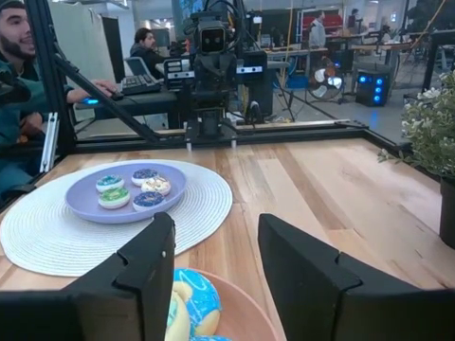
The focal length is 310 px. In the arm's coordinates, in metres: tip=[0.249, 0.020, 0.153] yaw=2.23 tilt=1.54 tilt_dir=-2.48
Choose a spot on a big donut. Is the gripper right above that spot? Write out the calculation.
Big donut: pixel (193, 288)
Spot straight below the gripper: below the image
Offset right in the image ≈ -0.009 m
Offset up in the image ≈ 0.117 m
Image right, in the arm's axes = (cos(yaw), sin(yaw)) = (cos(2.23), sin(2.23)) = (-0.612, 0.790)
Image up, in the arm's axes = (-sin(yaw), cos(yaw)) = (-0.790, -0.612)
Move = offset right × image right + offset up × image up = -0.009 × (-0.612, 0.790) + 0.117 × (-0.790, -0.612) = (-0.087, -0.079) m
New position = tip + move = (0.249, 0.020) + (-0.087, -0.079) = (0.162, -0.059) m
Length of the move = √((-0.087)² + (-0.079)²) = 0.118 m
Lined up (within 0.02 m)? 0.118 ≥ 0.02, so no
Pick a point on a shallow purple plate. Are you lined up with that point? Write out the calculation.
Shallow purple plate: pixel (80, 198)
Spot straight below the gripper: below the image
Offset right in the image ≈ -0.189 m
Offset up in the image ≈ 0.349 m
Image right, in the arm's axes = (cos(yaw), sin(yaw)) = (cos(2.23), sin(2.23)) = (-0.612, 0.790)
Image up, in the arm's axes = (-sin(yaw), cos(yaw)) = (-0.790, -0.612)
Move = offset right × image right + offset up × image up = -0.189 × (-0.612, 0.790) + 0.349 × (-0.790, -0.612) = (-0.160, -0.363) m
New position = tip + move = (0.249, 0.020) + (-0.160, -0.363) = (0.089, -0.343) m
Length of the move = √((-0.160)² + (-0.363)²) = 0.397 m
Lined up (within 0.02 m)? 0.397 ≥ 0.02, so no
